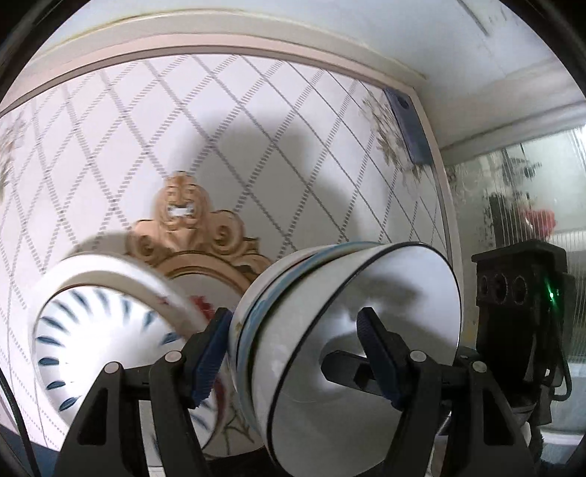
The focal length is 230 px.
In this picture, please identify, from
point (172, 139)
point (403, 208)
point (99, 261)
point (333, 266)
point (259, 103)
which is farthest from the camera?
point (403, 208)

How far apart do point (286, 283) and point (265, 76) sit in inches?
10.94

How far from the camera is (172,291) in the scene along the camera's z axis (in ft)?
0.481

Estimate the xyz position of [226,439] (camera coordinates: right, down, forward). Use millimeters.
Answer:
(-75, 220, 170)

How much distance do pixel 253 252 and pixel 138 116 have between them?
7.73 inches

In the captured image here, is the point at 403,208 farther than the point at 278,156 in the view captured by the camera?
Yes

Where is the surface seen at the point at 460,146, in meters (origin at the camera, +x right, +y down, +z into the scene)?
(0.391, -0.222, 0.397)

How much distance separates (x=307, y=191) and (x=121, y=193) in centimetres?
19.2

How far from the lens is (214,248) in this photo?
0.199m

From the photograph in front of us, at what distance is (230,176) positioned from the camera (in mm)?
212

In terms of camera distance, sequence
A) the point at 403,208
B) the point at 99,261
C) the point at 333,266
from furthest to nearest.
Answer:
1. the point at 403,208
2. the point at 99,261
3. the point at 333,266

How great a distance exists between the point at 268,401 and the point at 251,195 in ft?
0.615

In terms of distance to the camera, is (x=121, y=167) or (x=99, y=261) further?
(x=121, y=167)

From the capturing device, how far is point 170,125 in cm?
19.0

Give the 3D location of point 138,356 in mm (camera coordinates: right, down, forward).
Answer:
(-132, 99, 142)

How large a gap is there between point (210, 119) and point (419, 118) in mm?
398

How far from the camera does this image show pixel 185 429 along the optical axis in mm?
38

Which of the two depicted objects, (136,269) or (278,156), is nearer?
(136,269)

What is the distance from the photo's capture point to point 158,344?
0.144 meters

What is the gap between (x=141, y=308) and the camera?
0.136 m

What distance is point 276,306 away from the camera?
0.271 feet

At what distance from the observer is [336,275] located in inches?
3.01

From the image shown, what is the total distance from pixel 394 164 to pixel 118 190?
1.164 ft
